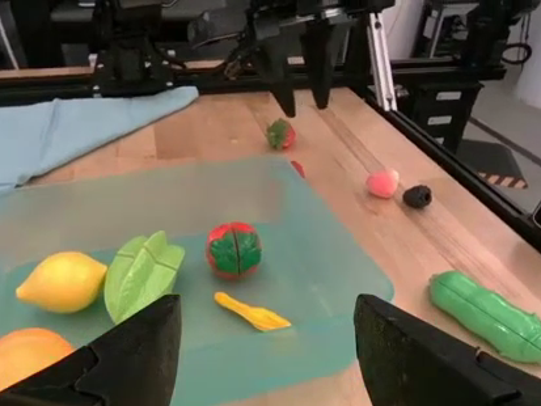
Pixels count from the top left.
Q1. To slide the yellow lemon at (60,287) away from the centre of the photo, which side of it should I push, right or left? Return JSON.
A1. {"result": "right"}

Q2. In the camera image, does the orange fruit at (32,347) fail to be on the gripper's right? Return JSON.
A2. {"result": "yes"}

